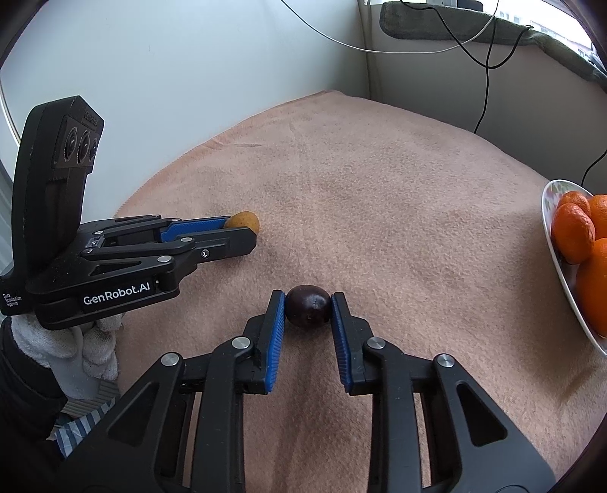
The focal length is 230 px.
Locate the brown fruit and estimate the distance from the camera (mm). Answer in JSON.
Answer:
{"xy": [246, 221], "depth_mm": 164}

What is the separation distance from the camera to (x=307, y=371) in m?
0.110

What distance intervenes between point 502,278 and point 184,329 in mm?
220

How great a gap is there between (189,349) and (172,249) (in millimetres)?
70

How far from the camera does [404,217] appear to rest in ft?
0.541

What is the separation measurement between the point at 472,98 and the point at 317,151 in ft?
1.058

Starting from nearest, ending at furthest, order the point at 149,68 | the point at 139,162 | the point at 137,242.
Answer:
the point at 137,242
the point at 149,68
the point at 139,162

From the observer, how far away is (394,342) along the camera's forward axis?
0.362 feet

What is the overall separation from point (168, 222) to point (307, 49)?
0.377m

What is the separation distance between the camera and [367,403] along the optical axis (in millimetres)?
93

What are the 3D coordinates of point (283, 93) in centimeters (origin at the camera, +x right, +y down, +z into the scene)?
(-3.6, -25.1, 34.5)

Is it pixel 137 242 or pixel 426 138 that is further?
pixel 426 138

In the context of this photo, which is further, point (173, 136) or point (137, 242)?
point (173, 136)

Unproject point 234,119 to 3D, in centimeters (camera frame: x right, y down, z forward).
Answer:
(-11.0, -18.8, 32.0)

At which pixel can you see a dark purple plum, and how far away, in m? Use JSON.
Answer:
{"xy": [308, 312], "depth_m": 0.114}

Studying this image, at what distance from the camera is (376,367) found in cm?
7.0

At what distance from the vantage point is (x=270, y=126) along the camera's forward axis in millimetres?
314

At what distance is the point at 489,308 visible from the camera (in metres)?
0.107

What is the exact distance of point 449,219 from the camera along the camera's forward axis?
154mm
